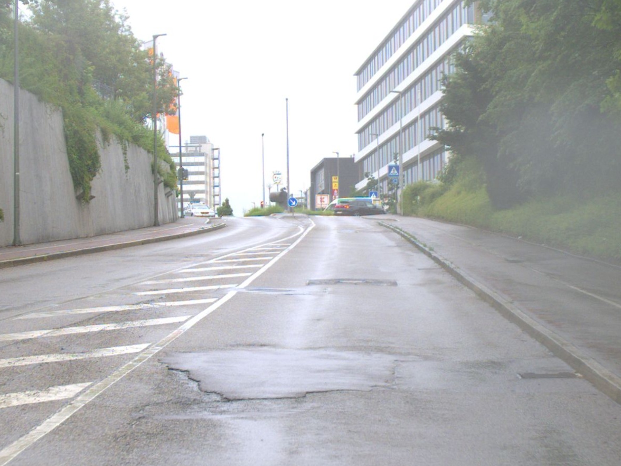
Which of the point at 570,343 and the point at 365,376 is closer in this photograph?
the point at 365,376

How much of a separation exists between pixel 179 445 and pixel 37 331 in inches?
333

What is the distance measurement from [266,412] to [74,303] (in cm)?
1181

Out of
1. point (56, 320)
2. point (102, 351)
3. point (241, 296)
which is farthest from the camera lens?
point (241, 296)

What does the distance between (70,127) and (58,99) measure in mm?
1303

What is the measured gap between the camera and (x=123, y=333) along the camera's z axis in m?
19.1

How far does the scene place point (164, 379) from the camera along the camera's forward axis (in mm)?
14602

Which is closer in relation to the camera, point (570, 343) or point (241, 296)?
point (570, 343)

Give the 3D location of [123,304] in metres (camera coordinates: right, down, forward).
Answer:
(-2.50, 0.95, 24.10)

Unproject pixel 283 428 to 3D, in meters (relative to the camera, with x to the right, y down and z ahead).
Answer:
(-0.18, 1.25, 11.65)

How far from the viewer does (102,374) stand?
14.9 metres

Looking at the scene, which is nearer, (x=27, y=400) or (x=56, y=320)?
(x=27, y=400)

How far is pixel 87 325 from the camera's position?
20069 millimetres

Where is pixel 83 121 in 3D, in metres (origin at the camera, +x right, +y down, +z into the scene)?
(-7.15, -3.47, 56.86)

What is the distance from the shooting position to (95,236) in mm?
50783

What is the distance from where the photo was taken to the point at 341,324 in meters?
20.6

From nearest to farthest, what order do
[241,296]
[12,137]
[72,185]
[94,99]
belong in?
1. [241,296]
2. [12,137]
3. [72,185]
4. [94,99]

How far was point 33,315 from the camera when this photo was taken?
22040mm

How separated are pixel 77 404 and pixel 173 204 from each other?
6401cm

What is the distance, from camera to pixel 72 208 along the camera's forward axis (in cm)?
5399

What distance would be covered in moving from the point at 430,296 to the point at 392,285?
118 inches

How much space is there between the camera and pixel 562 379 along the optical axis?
14.8 meters

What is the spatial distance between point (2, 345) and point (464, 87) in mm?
49767
